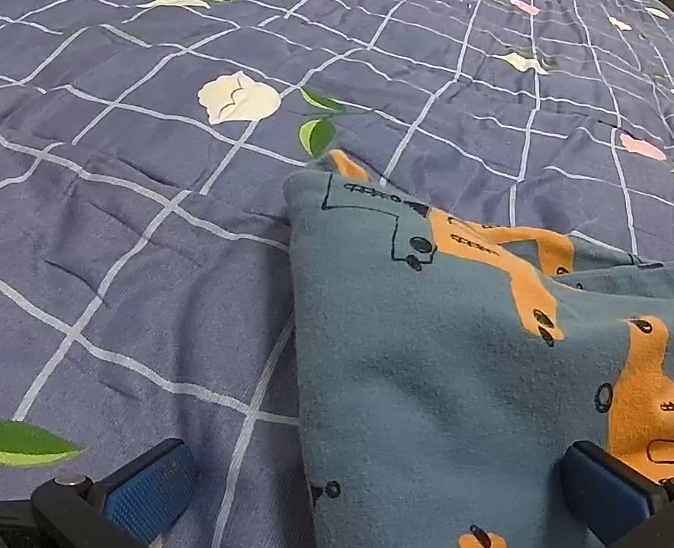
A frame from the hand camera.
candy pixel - not in this picture
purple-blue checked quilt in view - yes
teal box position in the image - not in this picture
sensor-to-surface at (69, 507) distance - 8.1 cm
